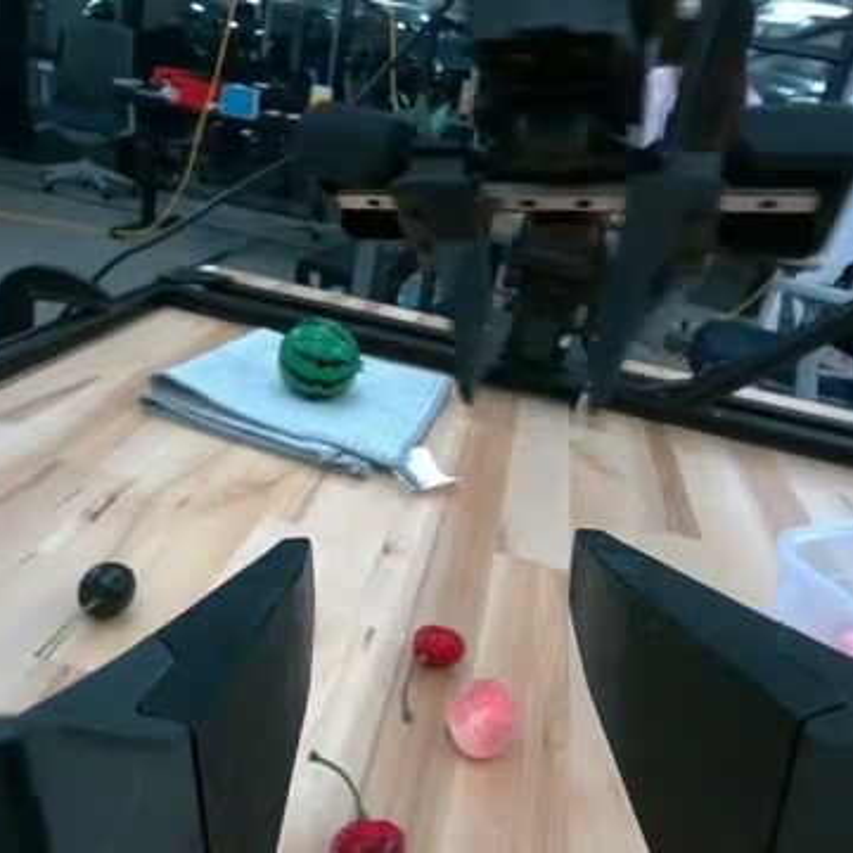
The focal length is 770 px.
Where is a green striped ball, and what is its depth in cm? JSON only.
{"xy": [318, 356], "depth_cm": 56.2}
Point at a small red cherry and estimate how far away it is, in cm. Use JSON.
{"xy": [437, 645], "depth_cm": 34.1}
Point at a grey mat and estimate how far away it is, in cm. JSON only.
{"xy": [231, 401], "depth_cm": 54.1}
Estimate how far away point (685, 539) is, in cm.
49.6
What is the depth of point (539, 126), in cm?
26.2
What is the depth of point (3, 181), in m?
4.518
